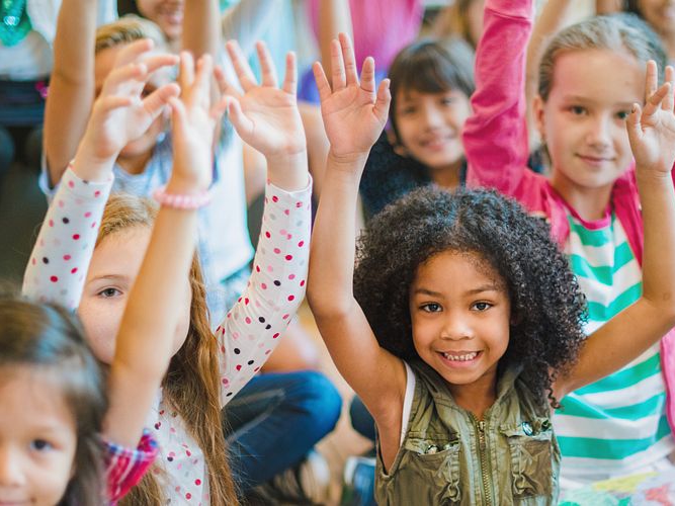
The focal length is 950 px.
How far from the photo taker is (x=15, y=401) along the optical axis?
769 mm

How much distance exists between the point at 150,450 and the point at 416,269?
371 mm

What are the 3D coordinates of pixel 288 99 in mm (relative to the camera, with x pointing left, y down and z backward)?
(49, -154, -953)

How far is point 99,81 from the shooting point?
152 centimetres

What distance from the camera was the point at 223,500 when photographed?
1.05m

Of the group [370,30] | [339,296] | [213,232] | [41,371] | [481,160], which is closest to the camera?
[41,371]

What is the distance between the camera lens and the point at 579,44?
4.45ft

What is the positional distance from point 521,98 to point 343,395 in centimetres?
90

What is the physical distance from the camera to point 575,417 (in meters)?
1.34

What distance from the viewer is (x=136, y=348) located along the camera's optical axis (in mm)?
806

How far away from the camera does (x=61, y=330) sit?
0.82 meters

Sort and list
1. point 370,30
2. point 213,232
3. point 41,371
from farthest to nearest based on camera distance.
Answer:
point 370,30
point 213,232
point 41,371

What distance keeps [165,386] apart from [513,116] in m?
0.63

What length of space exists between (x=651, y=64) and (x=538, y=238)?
250 mm

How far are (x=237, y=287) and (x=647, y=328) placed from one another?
794 millimetres

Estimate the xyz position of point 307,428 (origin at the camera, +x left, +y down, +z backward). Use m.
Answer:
(0.05, 0.29, -1.54)

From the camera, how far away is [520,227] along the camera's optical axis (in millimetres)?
1099

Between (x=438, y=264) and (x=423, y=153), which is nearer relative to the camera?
(x=438, y=264)

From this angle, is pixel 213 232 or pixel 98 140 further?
pixel 213 232

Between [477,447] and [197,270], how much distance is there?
1.23ft

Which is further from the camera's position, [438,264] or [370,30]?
[370,30]

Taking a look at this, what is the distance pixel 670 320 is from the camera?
109 centimetres

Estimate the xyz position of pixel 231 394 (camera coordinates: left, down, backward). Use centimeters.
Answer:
(12, 16, -108)
